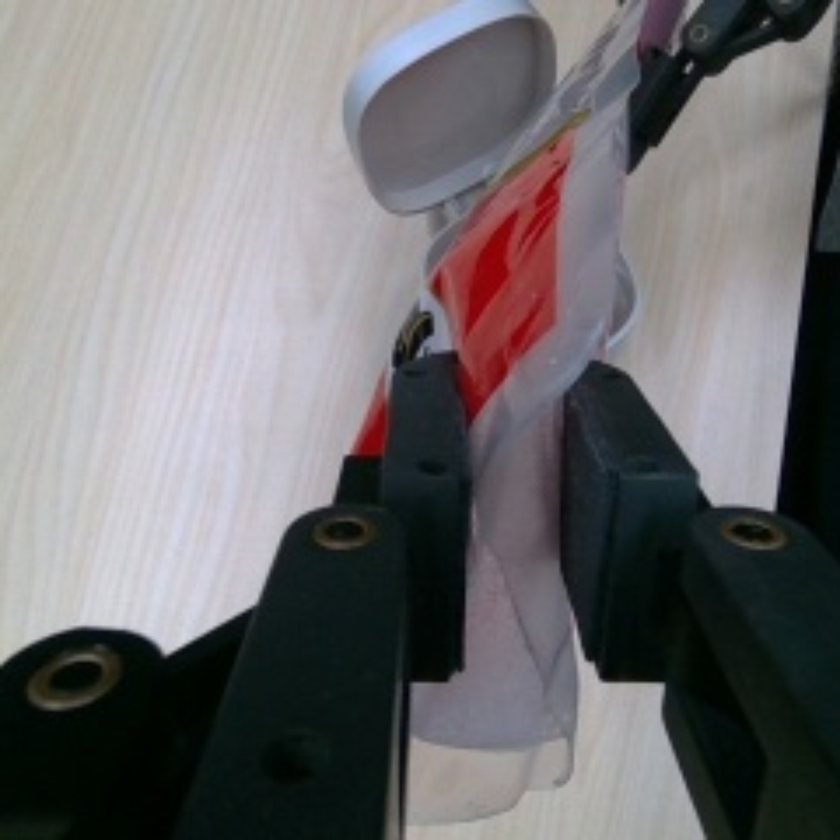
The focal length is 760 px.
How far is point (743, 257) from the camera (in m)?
0.389
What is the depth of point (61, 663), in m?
0.062
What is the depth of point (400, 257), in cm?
40.2
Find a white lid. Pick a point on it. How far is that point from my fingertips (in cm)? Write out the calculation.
Where the fingertips would meet: pixel (522, 433), depth ≈ 11.2 cm
White lid: pixel (446, 89), depth ≈ 25.1 cm
Forward = object depth − fingertip depth = 25.1 − 11.2 = 13.9 cm
Right of the fingertips ≈ -1.3 cm
Down from the fingertips ≈ -11.1 cm
Total distance = √(forward² + right² + down²) = √(13.9² + (-1.3)² + (-11.1)²) = 17.8 cm
